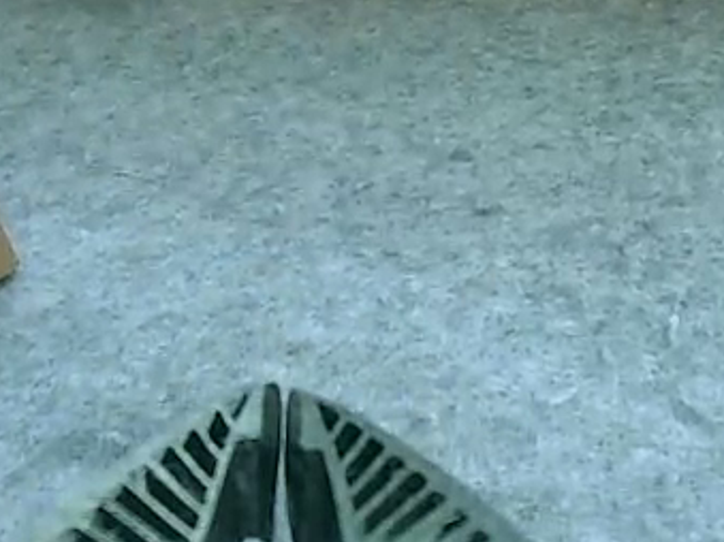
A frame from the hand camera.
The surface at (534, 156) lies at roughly 30.0 cm from the camera.
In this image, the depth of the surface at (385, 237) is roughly 28.3 cm.
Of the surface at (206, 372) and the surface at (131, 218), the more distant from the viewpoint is the surface at (131, 218).
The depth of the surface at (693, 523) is 21.2 cm.
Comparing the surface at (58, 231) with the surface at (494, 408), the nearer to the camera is the surface at (494, 408).
